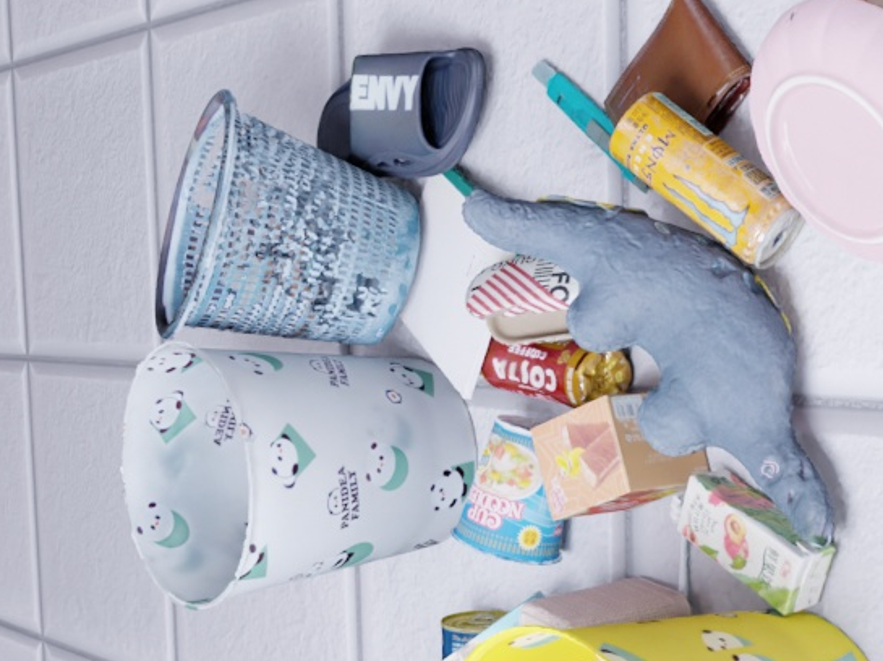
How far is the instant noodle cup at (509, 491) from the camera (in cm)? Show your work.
Edge pixels: (528, 427), (488, 555)
True size ≈ 11.4 cm
Size in pixels = √((528 − 488)² + (555 − 427)²) = 134 px
Focal length ≈ 1490 px
Depth = focal length × true size / size in pixels = 1490 × 11.4 / 134 = 126.8 cm
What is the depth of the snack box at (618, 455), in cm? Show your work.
Edge pixels: (548, 506), (706, 455)
True size ≈ 13.0 cm
Size in pixels = √((706 − 548)² + (506 − 455)²) = 166 px
Depth = focal length × true size / size in pixels = 1490 × 13.0 / 166 = 116.7 cm
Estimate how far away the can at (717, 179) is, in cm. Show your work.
Edge pixels: (621, 117), (790, 244)
True size ≈ 15.3 cm
Size in pixels = √((790 − 621)² + (244 − 117)²) = 211 px
Depth = focal length × true size / size in pixels = 1490 × 15.3 / 211 = 108.0 cm
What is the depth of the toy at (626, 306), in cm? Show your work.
Edge pixels: (548, 200), (833, 541)
True size ≈ 32.0 cm
Size in pixels = √((833 − 548)² + (541 − 200)²) = 444 px
Depth = focal length × true size / size in pixels = 1490 × 32.0 / 444 = 107.4 cm
